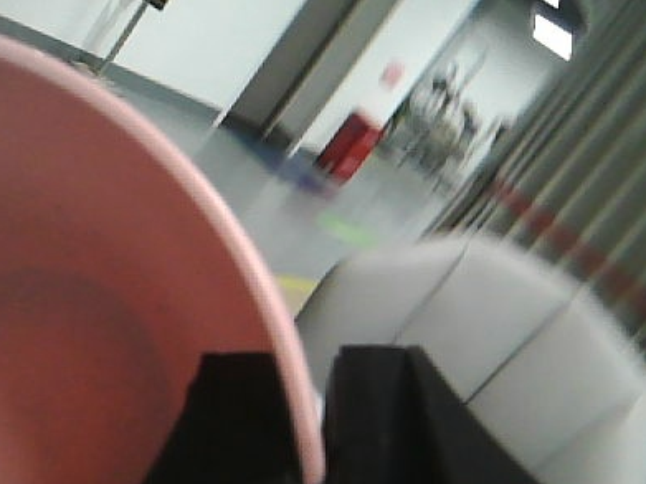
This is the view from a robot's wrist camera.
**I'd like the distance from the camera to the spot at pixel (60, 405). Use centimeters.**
It's about 15.5 cm away.

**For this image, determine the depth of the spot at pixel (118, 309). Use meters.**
The spot at pixel (118, 309) sits about 0.149 m away.

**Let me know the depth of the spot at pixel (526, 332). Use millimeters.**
Close to 1143 mm.

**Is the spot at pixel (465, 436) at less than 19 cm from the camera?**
Yep

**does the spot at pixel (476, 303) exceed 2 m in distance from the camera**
Nope

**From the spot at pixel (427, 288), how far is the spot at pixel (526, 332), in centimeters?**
My estimate is 14.8 cm.

